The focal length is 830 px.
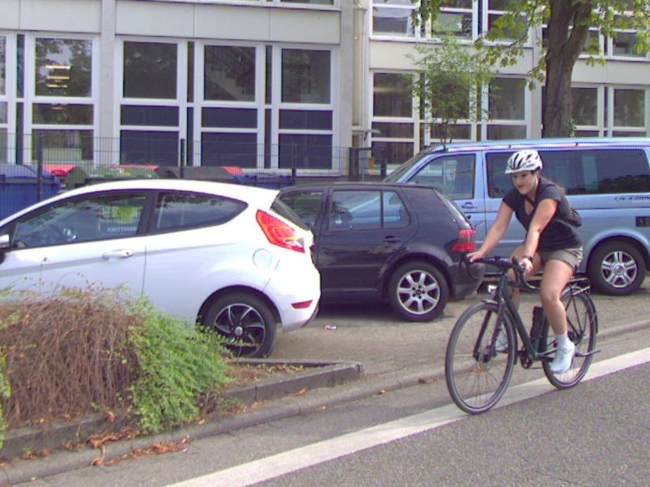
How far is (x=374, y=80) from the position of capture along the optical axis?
28.4m

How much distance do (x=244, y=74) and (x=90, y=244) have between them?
15.7 meters

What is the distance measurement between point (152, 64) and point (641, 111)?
1684 cm

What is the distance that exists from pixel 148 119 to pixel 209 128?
137 cm

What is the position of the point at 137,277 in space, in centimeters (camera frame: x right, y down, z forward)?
(-150, 26, 657)

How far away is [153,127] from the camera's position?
17894 mm

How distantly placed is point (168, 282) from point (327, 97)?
14.0m

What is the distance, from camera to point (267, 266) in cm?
663

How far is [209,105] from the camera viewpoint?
59.8 feet

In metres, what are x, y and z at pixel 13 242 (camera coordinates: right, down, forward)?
(-2.54, 0.00, 6.59)

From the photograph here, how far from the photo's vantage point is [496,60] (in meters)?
20.8

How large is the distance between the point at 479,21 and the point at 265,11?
11919mm

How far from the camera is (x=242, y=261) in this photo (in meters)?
6.60

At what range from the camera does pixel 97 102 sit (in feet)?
57.3

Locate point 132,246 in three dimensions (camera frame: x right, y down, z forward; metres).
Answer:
(-1.54, 0.02, 6.57)

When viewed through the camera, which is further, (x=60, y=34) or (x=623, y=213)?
(x=60, y=34)

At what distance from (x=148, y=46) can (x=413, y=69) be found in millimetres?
7134

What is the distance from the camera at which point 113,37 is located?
17358mm

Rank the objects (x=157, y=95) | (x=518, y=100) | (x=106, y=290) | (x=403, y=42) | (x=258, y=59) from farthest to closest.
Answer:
(x=518, y=100), (x=403, y=42), (x=157, y=95), (x=258, y=59), (x=106, y=290)

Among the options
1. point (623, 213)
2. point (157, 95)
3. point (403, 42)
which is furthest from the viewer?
point (403, 42)

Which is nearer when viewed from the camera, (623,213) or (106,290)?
(106,290)

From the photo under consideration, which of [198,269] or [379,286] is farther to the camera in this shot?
[379,286]

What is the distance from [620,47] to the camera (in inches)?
1133
